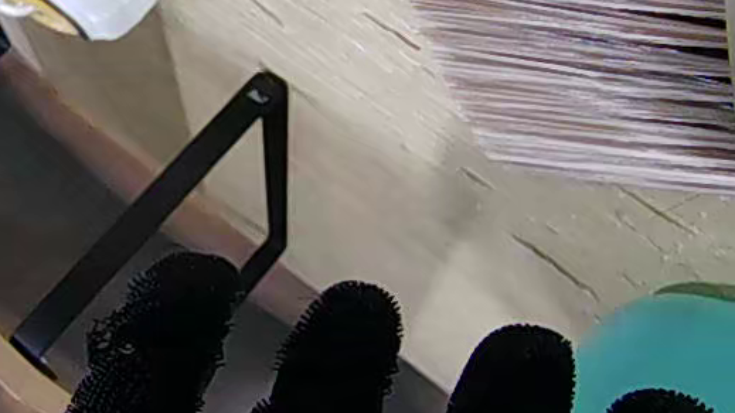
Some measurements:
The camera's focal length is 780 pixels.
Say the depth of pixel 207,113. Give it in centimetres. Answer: 40.7 centimetres
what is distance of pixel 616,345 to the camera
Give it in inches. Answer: 10.2 inches
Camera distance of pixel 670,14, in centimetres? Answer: 16.3 centimetres
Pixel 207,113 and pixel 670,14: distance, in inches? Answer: 11.1 inches
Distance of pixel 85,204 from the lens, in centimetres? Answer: 53.5 centimetres
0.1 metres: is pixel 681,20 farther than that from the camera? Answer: yes
